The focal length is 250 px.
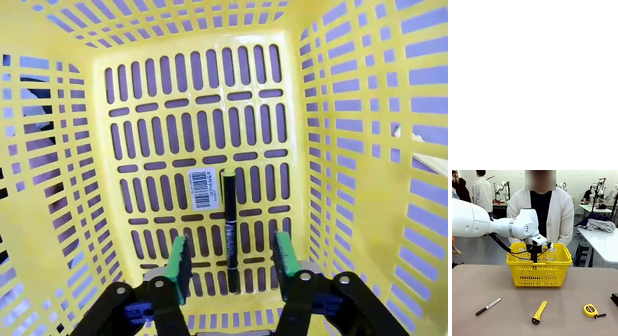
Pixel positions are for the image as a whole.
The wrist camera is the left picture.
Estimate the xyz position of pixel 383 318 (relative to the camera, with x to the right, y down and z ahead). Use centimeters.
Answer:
(5.7, 5.2, 6.5)

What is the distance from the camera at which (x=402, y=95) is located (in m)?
0.091

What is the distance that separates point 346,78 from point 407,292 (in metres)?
0.126

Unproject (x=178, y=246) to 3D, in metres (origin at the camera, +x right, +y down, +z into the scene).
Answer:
(-0.025, 0.043, 0.138)

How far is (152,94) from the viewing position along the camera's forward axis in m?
0.214

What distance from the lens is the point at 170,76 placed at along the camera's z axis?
0.689ft

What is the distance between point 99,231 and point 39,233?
2.89 inches

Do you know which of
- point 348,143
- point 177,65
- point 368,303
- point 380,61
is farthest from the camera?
point 177,65

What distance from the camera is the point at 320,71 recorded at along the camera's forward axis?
16.4cm

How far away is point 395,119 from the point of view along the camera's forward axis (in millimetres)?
99

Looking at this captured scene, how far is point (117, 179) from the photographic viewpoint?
0.229 meters

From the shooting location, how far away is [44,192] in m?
0.147

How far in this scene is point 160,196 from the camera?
0.232 meters

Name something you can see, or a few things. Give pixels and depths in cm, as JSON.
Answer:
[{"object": "white barcode sticker", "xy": [203, 189], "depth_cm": 22.9}, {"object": "thin black pen", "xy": [230, 224], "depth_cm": 22.2}]

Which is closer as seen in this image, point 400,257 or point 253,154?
point 400,257

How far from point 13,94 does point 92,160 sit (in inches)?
4.07

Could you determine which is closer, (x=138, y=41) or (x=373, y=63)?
(x=373, y=63)

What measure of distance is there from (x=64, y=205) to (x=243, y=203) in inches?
6.11
